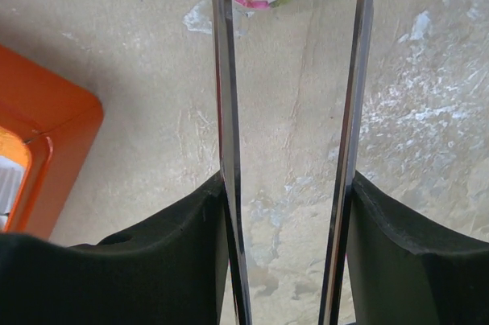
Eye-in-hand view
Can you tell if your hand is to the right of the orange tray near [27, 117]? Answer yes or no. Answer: yes
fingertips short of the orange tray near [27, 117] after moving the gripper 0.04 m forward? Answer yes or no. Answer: no
